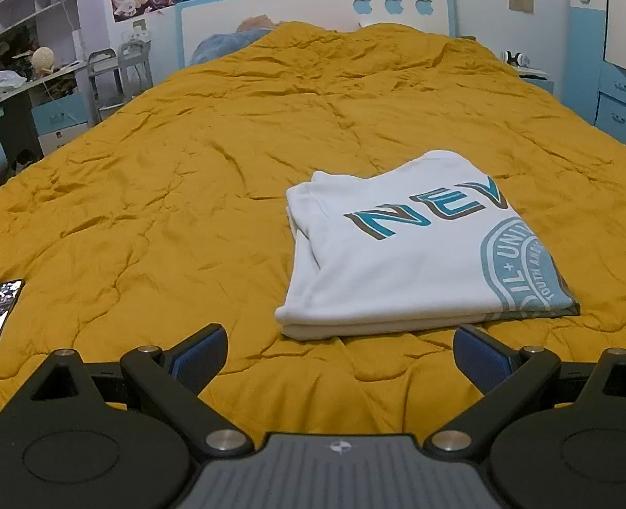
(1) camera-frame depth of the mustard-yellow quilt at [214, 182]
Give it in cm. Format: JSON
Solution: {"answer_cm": 62.8}
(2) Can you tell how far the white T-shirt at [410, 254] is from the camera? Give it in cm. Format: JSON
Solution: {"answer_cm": 32.7}
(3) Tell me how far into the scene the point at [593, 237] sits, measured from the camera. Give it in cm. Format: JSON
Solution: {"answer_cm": 35.0}
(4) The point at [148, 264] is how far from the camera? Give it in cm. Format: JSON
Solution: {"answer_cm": 39.1}
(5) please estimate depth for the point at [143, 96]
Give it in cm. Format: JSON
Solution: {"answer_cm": 117.6}
